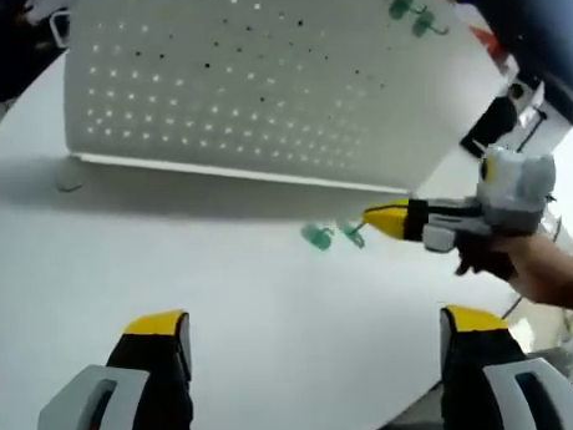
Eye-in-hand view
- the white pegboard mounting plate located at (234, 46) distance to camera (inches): 9.2
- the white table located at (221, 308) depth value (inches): 9.9
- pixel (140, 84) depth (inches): 9.1
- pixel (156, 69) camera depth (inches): 8.8
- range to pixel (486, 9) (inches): 81.0
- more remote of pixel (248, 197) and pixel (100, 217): pixel (248, 197)
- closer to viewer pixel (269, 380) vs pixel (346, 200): pixel (269, 380)
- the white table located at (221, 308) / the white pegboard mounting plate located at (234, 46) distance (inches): 10.6
